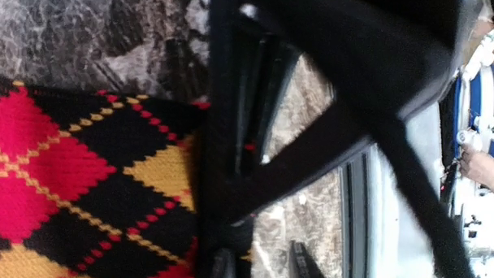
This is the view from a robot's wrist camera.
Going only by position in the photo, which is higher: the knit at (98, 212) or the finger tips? The knit at (98, 212).
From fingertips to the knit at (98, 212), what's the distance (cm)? About 5.8 cm.
